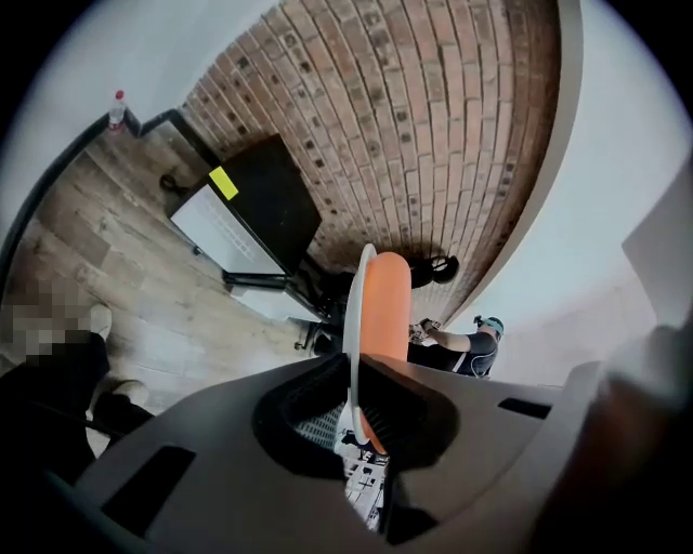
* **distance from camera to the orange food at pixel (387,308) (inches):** 4.7
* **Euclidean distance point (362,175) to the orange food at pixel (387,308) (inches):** 26.7
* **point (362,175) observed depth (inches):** 24.7
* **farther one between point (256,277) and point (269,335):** point (269,335)
